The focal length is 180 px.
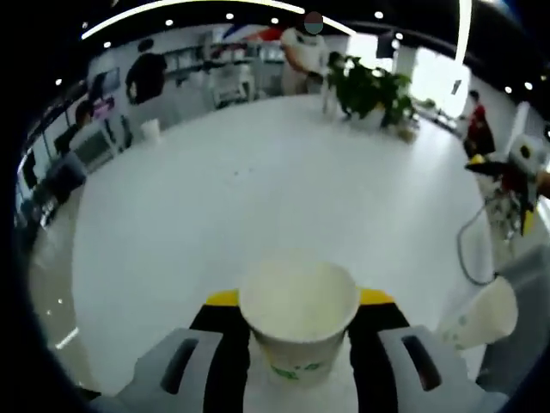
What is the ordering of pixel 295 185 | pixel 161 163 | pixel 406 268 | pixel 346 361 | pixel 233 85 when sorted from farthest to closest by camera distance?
pixel 233 85
pixel 161 163
pixel 295 185
pixel 406 268
pixel 346 361

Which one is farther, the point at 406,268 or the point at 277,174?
the point at 277,174

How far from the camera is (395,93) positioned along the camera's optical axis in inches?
20.11

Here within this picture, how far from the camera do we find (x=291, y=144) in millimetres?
516

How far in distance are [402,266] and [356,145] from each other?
0.428 meters

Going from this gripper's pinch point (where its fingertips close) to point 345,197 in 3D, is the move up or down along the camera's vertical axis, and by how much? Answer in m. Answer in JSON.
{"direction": "up", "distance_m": 0.079}

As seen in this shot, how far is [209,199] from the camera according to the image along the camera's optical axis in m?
0.331

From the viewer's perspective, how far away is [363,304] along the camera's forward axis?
0.268 ft

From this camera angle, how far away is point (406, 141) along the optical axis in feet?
2.137

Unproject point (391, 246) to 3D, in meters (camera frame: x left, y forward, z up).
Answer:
(-0.165, 0.276, -0.059)

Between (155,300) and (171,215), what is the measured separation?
6.62 inches

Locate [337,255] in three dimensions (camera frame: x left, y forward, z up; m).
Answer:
(-0.064, 0.261, -0.066)

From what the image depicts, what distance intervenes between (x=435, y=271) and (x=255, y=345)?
0.303 meters

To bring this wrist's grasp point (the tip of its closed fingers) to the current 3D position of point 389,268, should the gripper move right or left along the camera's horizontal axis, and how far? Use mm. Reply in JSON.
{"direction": "right", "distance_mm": 150}

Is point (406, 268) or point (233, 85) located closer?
point (406, 268)

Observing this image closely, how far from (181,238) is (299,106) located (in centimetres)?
92.1

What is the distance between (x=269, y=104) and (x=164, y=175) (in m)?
0.750

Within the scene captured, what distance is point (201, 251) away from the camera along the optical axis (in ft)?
0.818

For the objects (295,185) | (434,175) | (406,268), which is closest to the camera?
(406,268)

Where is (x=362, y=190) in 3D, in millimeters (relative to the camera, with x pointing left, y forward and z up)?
(-148, 379, 46)

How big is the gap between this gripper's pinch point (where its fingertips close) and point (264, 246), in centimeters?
14.8

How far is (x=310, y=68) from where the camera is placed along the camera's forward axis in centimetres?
107.0

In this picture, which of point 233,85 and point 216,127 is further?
point 233,85

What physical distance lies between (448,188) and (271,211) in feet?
1.854

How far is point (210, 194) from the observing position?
0.342 m

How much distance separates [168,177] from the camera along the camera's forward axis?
378 mm

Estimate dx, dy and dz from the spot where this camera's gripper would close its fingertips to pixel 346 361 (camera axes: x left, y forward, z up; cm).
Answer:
(-6.3, 2.8, -12.3)
